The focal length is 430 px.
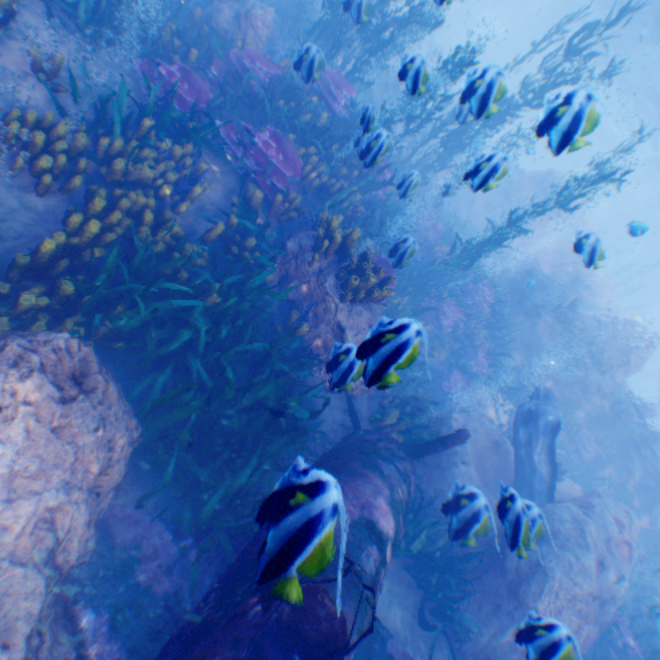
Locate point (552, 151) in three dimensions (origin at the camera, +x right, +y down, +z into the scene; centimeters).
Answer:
(220, -178, 407)

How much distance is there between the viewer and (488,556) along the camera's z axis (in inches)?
337

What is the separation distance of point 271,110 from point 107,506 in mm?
7819

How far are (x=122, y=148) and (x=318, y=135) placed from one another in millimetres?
4475

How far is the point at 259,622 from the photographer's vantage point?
11.1 feet

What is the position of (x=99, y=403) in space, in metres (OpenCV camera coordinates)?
(-1.76, 0.54, 3.32)

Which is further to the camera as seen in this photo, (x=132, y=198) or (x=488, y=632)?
(x=488, y=632)

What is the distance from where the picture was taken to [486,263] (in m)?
19.3

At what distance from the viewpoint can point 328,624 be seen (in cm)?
383

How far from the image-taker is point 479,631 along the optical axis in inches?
292

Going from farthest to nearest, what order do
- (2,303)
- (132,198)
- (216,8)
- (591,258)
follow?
(216,8) → (591,258) → (132,198) → (2,303)

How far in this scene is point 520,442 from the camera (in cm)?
1013

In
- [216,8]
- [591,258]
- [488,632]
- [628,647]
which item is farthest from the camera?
[628,647]

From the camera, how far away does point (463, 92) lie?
486cm

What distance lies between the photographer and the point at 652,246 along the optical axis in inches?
2963

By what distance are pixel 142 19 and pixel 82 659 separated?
9.02m

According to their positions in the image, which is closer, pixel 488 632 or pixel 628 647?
pixel 488 632

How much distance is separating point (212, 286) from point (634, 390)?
195 ft

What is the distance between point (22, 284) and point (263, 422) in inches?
119

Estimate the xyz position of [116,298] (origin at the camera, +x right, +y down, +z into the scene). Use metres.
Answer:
(-2.51, -0.40, 5.00)

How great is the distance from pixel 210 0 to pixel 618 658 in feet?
65.1

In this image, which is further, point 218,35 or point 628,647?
point 628,647

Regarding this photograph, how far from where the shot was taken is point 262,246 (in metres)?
6.84
